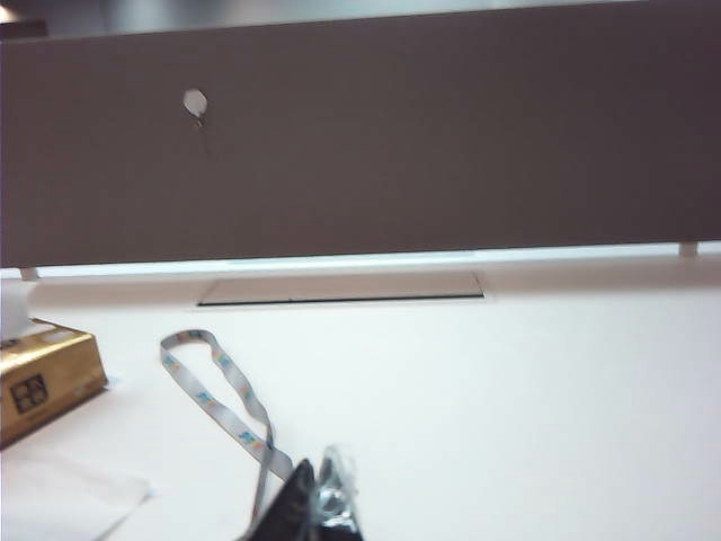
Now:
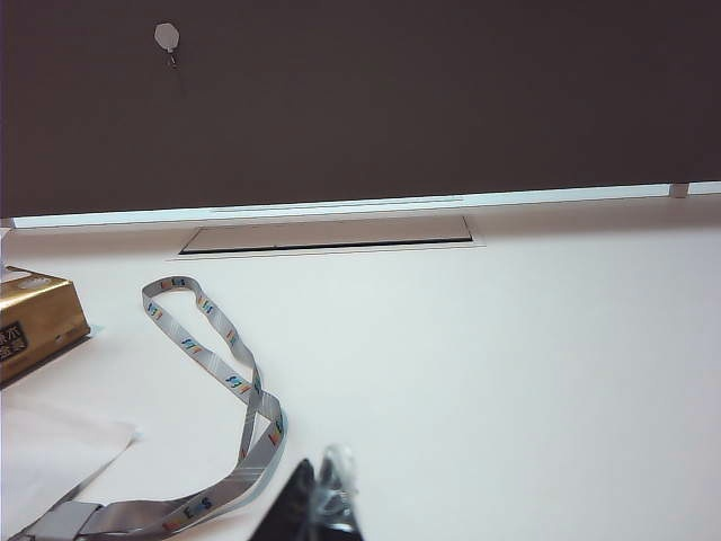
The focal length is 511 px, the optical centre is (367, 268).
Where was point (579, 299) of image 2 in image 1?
[590, 359]
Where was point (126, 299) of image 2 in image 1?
[144, 351]
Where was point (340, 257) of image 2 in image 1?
[353, 312]
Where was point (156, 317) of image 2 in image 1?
[172, 370]
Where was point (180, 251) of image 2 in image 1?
[198, 304]
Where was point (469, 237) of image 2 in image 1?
[480, 293]
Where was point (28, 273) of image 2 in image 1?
[52, 326]
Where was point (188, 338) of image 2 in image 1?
[203, 392]
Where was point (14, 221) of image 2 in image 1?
[39, 271]
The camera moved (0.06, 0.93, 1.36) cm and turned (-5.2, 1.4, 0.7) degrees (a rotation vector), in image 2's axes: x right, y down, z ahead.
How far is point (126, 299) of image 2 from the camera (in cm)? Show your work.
Match in image 1: (144, 351)
Lens distortion: small
With the camera's turn undone = (144, 351) rotated by (5.2, -1.4, -0.7) degrees = (132, 307)
Disparity in y = 307 - 299 = 8 px, too small to triangulate
Depth ≈ 54.4 cm
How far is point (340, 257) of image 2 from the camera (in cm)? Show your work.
Match in image 1: (353, 312)
Lens distortion: small
With the camera's turn undone = (353, 312) rotated by (5.2, -1.4, -0.7) degrees = (341, 266)
Disparity in y = 266 - 257 = 9 px, too small to triangulate
Depth ≈ 60.9 cm
